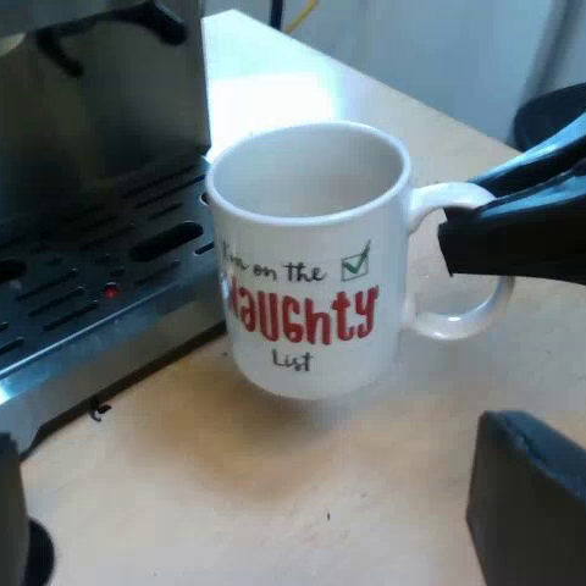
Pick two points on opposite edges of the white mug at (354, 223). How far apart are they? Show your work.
Actual span ≈ 11.0 cm
Endpoints: (334, 122), (384, 371)
Span in the image = √((384 - 334)² + (371 - 122)²) = 254 px
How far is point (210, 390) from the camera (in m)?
0.46
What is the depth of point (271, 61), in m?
0.80
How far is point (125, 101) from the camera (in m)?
0.48
